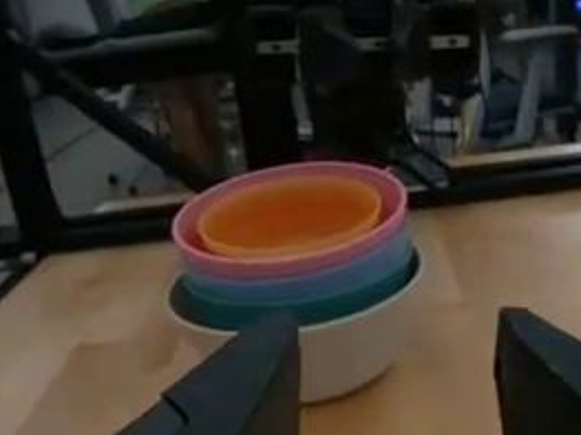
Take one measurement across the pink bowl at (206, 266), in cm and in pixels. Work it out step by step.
Actual size ≈ 14.6 cm
Edges: (175, 243), (405, 197)
Apparent size = √((405 - 175)² + (243 - 197)²) = 235 px
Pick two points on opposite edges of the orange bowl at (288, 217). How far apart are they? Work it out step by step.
Actual size ≈ 11.9 cm
Edges: (199, 235), (378, 199)
Apparent size = √((378 - 199)² + (235 - 199)²) = 183 px
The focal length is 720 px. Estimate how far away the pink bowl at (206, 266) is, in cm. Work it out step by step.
Distance = focal length × actual size / apparent size = 720 × 14.6 / 235 = 44.7 cm
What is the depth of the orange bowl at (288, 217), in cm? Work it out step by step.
Distance = focal length × actual size / apparent size = 720 × 11.9 / 183 = 46.8 cm
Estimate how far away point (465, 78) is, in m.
0.598
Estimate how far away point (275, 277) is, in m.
0.398
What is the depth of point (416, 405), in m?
0.424
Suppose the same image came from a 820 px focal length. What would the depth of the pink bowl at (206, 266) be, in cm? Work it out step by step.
Distance = focal length × actual size / apparent size = 820 × 14.6 / 235 = 50.9 cm
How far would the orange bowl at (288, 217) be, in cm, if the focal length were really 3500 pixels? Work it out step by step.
Distance = focal length × actual size / apparent size = 3500 × 11.9 / 183 = 227.6 cm
